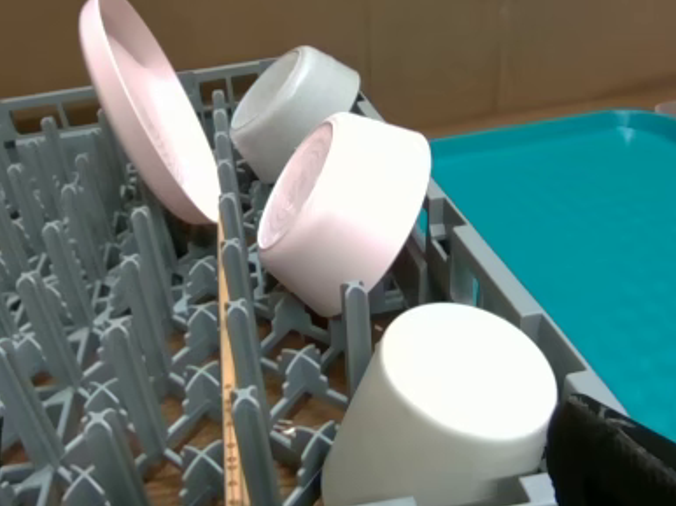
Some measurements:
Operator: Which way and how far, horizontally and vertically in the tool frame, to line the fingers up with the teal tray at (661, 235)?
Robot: Right 27.3 cm; down 11.5 cm.
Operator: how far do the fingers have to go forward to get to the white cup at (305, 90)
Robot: Roughly 34.3 cm.
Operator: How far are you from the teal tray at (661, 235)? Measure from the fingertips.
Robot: Roughly 40.9 cm.
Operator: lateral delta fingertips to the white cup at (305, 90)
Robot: Right 2.2 cm.
